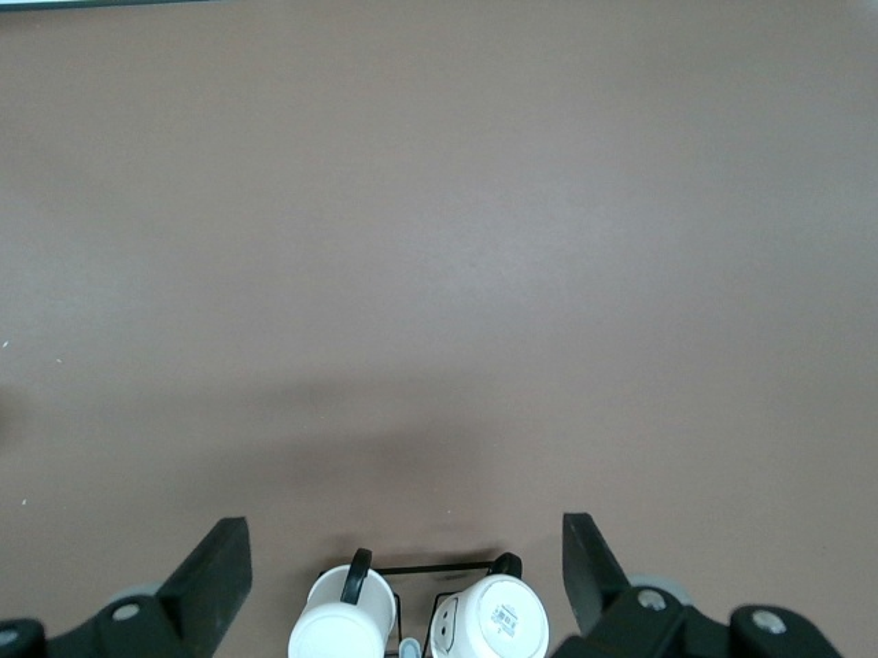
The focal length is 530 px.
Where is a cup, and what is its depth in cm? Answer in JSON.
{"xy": [346, 623], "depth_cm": 48.2}
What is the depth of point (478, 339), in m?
0.611
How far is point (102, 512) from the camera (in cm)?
62.2
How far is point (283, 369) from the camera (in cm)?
61.2
